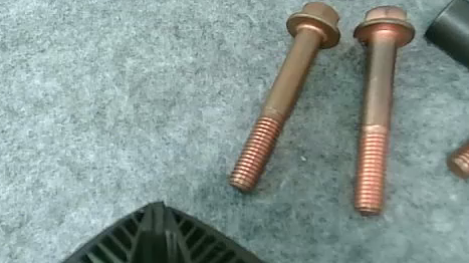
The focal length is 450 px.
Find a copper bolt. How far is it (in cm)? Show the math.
Position in the image: (312, 28)
Endpoints: (234, 167), (327, 6)
Span in the image = sqrt((327 - 234)^2 + (167 - 6)^2) = 186 px
Actual span: about 6.9 cm
Depth = focal length * actual span / span in the image = 450 * 6.9 / 186 = 16.7 cm
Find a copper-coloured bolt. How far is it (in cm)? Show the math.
Position in the image: (385, 30)
Endpoints: (354, 196), (389, 6)
Span in the image = sqrt((389 - 354)^2 + (196 - 6)^2) = 193 px
Actual span: about 6.9 cm
Depth = focal length * actual span / span in the image = 450 * 6.9 / 193 = 16.1 cm
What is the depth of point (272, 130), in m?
0.159
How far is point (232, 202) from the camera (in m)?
0.161
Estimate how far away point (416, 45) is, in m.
0.175
